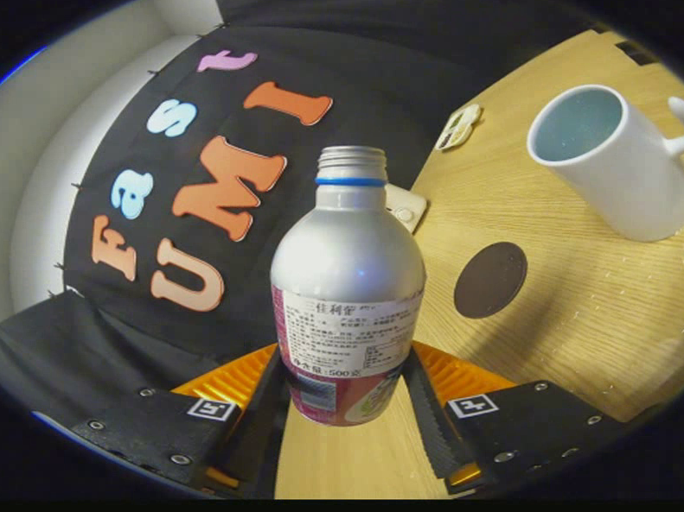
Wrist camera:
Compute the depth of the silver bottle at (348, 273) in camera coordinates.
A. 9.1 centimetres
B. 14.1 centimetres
A
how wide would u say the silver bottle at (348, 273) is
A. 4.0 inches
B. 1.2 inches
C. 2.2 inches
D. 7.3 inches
C
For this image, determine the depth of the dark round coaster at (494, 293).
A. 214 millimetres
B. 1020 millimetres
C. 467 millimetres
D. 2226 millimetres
A
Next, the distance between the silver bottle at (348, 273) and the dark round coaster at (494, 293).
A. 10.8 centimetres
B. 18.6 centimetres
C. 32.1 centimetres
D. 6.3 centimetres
B
